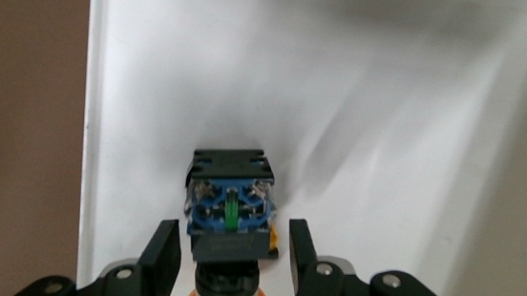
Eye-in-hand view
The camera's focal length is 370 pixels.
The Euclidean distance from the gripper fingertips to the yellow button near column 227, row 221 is 0.5 in.
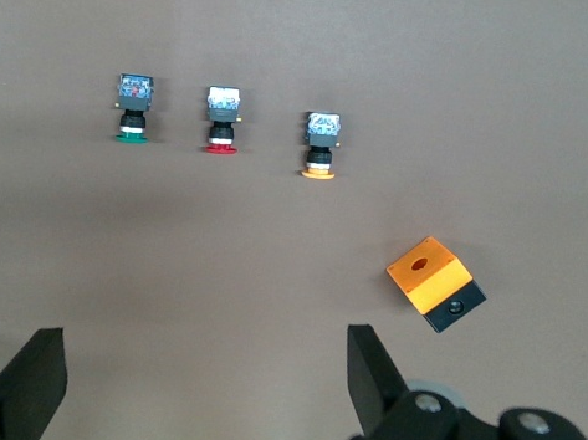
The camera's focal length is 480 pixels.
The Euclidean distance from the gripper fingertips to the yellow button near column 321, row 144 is 16.4 in.
